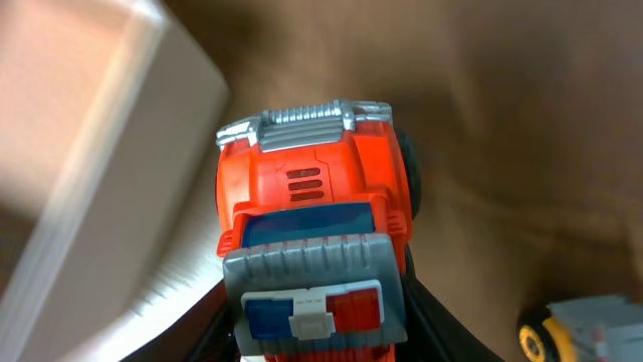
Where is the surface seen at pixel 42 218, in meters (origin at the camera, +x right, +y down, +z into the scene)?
(-0.200, 0.028, 0.234)

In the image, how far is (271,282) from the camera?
0.069m

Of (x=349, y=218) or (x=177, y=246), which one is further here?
(x=177, y=246)

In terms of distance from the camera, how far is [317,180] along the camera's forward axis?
81 millimetres

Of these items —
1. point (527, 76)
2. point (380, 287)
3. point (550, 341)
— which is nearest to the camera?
point (380, 287)

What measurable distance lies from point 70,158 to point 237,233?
23.1cm

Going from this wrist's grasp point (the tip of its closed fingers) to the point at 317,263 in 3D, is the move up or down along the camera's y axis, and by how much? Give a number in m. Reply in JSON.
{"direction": "up", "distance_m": 0.017}

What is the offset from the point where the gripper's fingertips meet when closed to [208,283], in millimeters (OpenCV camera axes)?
(-79, 40, 139)

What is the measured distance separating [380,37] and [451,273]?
181 millimetres

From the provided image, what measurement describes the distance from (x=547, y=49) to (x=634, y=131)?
0.088 m

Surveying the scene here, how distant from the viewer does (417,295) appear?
0.068m

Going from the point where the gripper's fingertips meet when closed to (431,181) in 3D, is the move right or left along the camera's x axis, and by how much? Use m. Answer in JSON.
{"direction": "right", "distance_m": 0.083}

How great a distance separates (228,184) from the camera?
8.6 cm

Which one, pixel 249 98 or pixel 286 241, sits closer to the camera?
pixel 286 241

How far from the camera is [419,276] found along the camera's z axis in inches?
9.24

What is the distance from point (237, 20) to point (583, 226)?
0.297 metres

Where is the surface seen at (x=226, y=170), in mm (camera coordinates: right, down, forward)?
(-25, -2, 87)

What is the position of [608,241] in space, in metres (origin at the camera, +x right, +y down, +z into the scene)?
(0.212, 0.045, 0.236)

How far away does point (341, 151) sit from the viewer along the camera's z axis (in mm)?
83

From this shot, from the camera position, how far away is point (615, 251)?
236mm

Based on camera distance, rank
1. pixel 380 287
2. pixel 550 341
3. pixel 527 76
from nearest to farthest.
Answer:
pixel 380 287 < pixel 550 341 < pixel 527 76

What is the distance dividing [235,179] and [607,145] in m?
0.283

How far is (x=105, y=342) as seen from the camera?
0.232 m

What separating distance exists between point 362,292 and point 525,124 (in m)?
0.235

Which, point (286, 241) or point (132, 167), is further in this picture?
point (132, 167)

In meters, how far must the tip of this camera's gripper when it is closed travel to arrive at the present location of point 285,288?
0.029

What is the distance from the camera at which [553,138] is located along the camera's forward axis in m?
0.240
